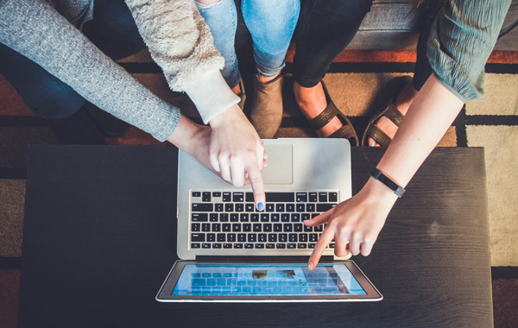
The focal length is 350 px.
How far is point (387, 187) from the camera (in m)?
0.563
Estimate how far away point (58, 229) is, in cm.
61.2
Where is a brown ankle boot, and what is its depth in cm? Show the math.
Location: (267, 106)
Edge pixels: (264, 138), (269, 81)
Span in pixels = √((269 - 264)² + (138 - 81)²) = 57 px
Actual span ≈ 15.4 cm
Distance from the camera = focal length · actual span / span in pixels = 350 · 15.4 / 57 = 94.6 cm
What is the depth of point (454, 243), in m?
0.609
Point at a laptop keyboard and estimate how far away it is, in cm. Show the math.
Location: (255, 223)
Edge pixels: (192, 222), (337, 203)
Span in pixels = √((337 - 192)² + (222 - 203)²) = 146 px
Actual span ≈ 25.6 cm
Distance from the camera = focal length · actual span / span in pixels = 350 · 25.6 / 146 = 61.4 cm
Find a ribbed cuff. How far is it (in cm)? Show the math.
Location: (211, 95)
Edge pixels: (195, 81), (225, 109)
Span in pixels = √((225 - 195)² + (109 - 81)²) = 41 px
Actual span ≈ 6.6 cm
Distance from the camera = focal length · actual span / span in pixels = 350 · 6.6 / 41 = 56.3 cm
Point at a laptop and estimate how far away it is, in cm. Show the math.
Location: (267, 235)
Edge pixels: (156, 295), (350, 197)
Span in pixels = √((350 - 156)² + (295 - 197)²) = 217 px
Actual span ≈ 37.8 cm
Distance from the camera = focal length · actual span / span in pixels = 350 · 37.8 / 217 = 61.0 cm
